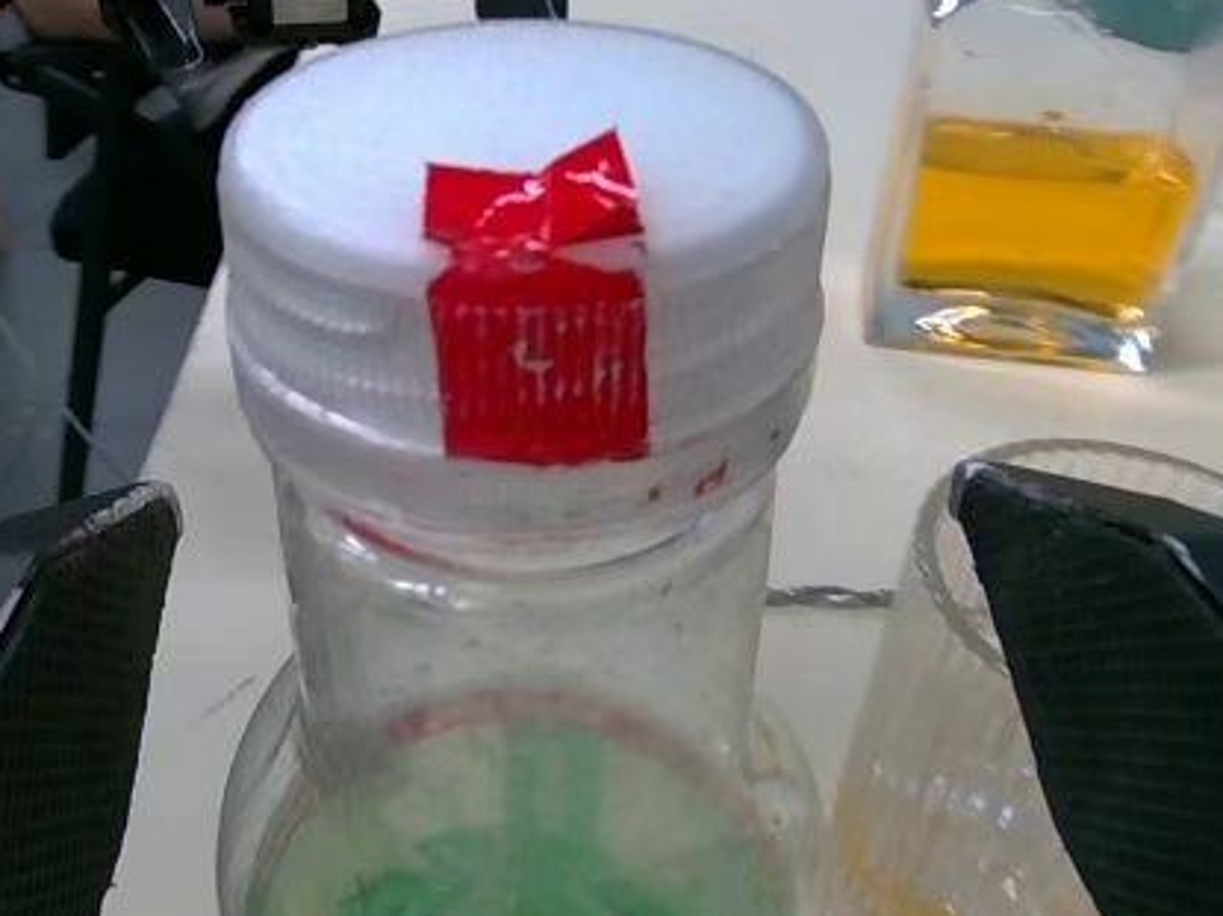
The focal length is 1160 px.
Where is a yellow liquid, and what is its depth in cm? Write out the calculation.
Position in the image: (1027, 210)
Endpoints: (916, 192), (1181, 236)
Apparent size = √((1181 − 916)² + (236 − 192)²) = 269 px
True size ≈ 7.6 cm
Depth = focal length × true size / apparent size = 1160 × 7.6 / 269 = 32.8 cm
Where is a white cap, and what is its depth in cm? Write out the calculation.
Position in the image: (331, 260)
Endpoints: (231, 276), (817, 276)
Apparent size = 817 − 231 = 586 px
True size ≈ 3.3 cm
Depth = focal length × true size / apparent size = 1160 × 3.3 / 586 = 6.5 cm
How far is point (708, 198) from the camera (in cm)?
6.3
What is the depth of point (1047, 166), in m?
0.340
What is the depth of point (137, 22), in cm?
25.1
